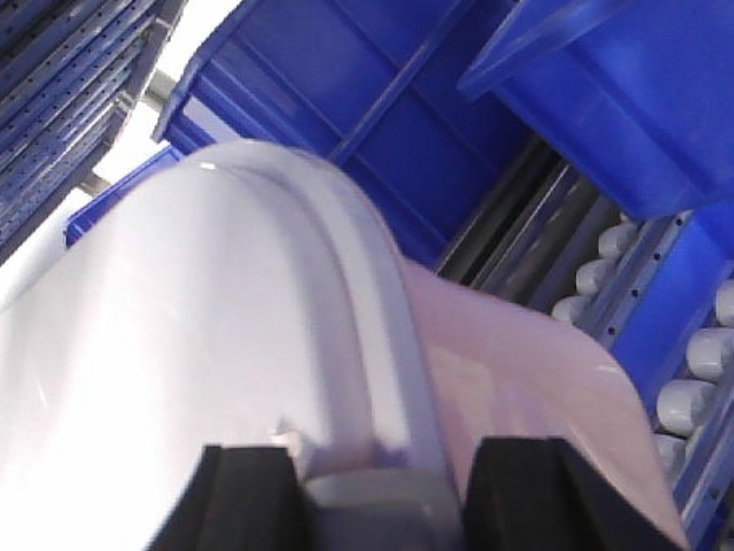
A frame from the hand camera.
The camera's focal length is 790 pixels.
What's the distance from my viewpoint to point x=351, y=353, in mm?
123 mm.

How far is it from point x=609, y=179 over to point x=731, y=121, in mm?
92 mm.

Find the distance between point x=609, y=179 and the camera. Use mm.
462 mm.

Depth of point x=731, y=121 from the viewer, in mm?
484 mm.

